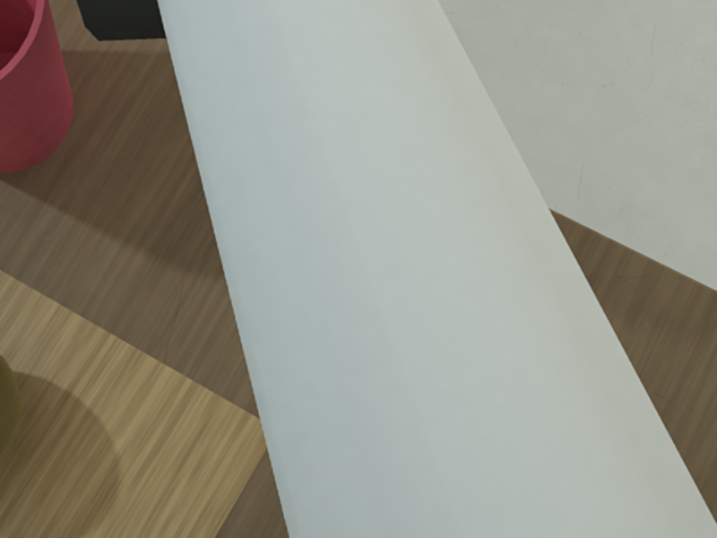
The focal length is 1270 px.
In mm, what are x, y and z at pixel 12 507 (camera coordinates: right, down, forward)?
(-155, 107, 566)

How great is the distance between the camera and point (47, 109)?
1.855 ft

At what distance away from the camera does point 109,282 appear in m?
0.593

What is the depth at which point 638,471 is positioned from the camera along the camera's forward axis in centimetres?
22.2

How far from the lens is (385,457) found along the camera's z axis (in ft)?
0.752

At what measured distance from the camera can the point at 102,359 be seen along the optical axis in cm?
58.3

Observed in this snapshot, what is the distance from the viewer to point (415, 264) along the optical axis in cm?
25.5

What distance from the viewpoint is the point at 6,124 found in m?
0.541

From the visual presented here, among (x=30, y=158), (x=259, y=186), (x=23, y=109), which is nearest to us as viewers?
(x=259, y=186)

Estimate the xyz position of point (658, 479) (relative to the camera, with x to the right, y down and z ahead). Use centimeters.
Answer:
(5.3, 3.7, 22.5)

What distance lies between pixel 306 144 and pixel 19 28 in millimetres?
353

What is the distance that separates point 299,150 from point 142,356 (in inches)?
12.39

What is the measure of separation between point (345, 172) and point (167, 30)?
5.23 inches

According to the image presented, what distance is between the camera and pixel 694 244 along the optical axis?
1455 mm

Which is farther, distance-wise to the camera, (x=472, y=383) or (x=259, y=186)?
(x=259, y=186)

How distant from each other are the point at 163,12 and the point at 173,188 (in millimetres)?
221

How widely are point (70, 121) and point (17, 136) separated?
0.053 meters

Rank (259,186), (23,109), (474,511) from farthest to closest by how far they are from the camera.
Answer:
(23,109)
(259,186)
(474,511)

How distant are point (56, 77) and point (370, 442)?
0.371 meters

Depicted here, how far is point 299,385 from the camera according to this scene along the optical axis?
0.255 m

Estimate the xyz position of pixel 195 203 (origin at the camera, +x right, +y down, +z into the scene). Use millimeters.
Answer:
(-78, -31, 603)

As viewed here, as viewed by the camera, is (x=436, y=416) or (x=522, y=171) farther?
(x=522, y=171)
